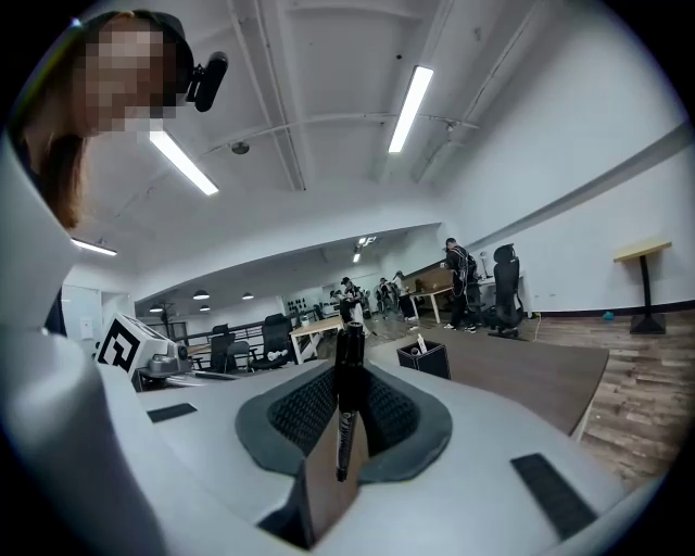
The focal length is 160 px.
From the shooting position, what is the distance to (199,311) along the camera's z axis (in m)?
4.015

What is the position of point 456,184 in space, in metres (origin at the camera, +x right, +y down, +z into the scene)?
(2.101, -1.800, 2.603)

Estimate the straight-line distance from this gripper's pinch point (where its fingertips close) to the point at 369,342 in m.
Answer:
3.655

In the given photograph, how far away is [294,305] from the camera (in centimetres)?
498.4

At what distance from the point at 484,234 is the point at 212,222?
17.480ft

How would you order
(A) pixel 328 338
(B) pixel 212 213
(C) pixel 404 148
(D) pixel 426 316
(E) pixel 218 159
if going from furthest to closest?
(A) pixel 328 338 > (D) pixel 426 316 > (B) pixel 212 213 > (C) pixel 404 148 > (E) pixel 218 159

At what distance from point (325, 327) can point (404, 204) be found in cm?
283.0

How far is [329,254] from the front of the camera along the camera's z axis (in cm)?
515.8

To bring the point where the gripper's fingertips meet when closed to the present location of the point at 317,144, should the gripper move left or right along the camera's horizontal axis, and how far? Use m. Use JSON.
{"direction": "left", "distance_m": 0.490}

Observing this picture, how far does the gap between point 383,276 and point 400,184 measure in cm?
291.3

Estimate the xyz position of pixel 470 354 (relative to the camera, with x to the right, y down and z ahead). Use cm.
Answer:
(40.4, 25.8, 43.9)

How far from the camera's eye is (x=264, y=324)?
2564mm

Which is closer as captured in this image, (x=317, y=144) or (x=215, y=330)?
(x=317, y=144)

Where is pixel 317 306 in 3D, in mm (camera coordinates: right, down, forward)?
(-915, 899, 4785)

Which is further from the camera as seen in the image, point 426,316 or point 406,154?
point 426,316

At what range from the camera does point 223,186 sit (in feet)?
7.964

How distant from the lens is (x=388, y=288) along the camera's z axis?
193.23 inches

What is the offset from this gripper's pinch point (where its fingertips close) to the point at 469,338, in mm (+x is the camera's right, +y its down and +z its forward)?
(505, 201, 456)

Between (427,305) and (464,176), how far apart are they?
3663mm

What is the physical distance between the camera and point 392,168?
293.6 cm

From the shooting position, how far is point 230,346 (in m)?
1.977

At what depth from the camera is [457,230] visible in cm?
297.6

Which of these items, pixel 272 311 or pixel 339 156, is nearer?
pixel 339 156

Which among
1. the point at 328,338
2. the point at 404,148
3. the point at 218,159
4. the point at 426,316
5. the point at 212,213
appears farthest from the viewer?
the point at 328,338

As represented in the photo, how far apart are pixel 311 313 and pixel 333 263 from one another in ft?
5.635

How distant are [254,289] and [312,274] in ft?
5.961

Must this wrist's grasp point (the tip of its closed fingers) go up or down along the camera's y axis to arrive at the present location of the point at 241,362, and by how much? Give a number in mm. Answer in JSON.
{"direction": "down", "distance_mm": 1389}
